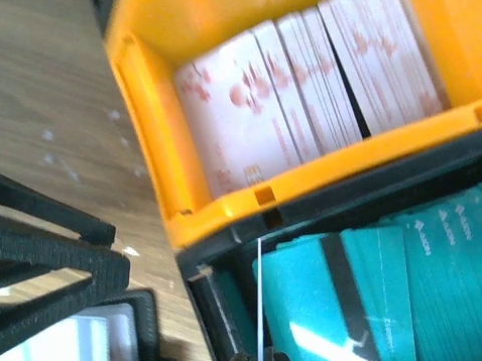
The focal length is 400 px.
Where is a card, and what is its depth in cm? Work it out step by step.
Position in the image: (242, 137)
Edges: (190, 129), (276, 99)
Apparent span = sqrt((276 - 190)^2 + (129 - 99)^2) = 91 px
Actual span: about 5.2 cm
Distance from the camera = focal length * actual span / apparent span = 400 * 5.2 / 91 = 22.9 cm
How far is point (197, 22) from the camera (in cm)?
20.5
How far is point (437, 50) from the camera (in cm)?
20.6
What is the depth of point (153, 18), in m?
0.192
